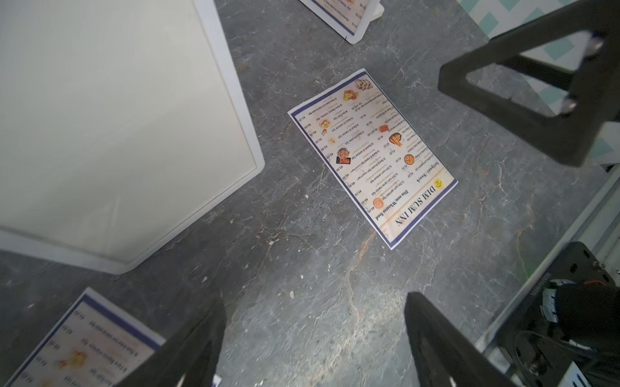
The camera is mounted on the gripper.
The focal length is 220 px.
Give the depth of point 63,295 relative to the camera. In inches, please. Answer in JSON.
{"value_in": 7.6}
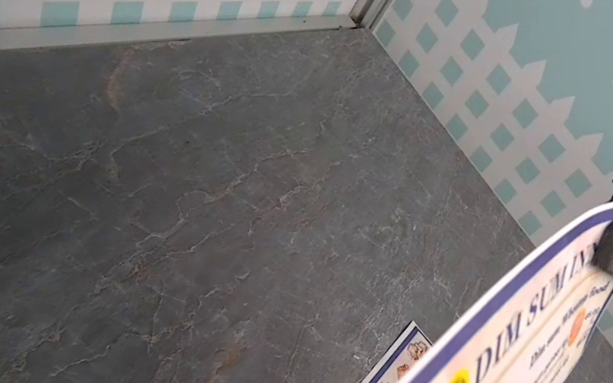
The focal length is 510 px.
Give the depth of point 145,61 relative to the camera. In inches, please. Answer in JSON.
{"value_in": 21.2}
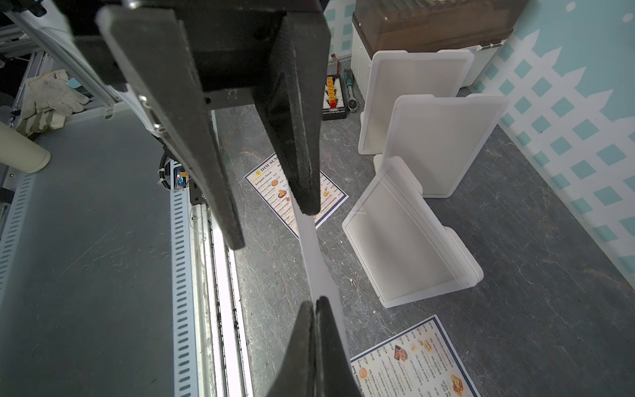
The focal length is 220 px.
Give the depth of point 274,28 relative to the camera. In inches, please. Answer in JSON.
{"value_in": 3.9}
